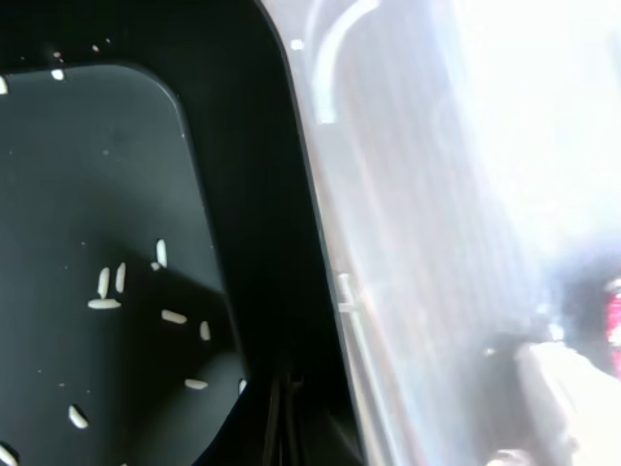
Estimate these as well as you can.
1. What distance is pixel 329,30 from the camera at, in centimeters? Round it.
about 13 cm
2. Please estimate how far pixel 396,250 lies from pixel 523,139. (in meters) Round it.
about 0.08 m
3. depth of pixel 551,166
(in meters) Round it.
about 0.18 m
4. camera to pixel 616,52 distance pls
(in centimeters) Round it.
about 20 cm
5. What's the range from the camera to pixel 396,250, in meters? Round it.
about 0.15 m
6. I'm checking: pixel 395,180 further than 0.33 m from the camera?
no
